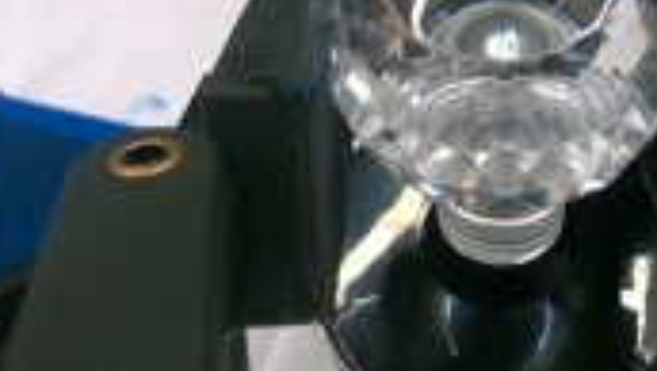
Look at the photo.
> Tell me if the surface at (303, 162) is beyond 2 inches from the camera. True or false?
True
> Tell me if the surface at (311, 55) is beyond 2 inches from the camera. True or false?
True
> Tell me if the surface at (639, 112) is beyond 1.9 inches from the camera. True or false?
True
